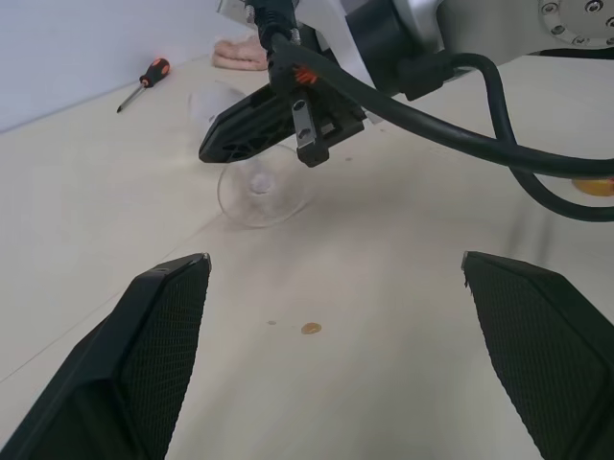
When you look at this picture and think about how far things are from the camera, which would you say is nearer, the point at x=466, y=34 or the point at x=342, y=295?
The closer one is the point at x=466, y=34.
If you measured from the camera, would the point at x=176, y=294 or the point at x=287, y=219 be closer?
The closer one is the point at x=176, y=294.
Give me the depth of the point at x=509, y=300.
Its depth is about 3.2 inches.
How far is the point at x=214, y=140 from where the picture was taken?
8.7 inches or so.
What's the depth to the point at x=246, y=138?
It's 8.5 inches away.
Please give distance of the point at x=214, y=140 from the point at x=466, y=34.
Approximately 5.6 inches.
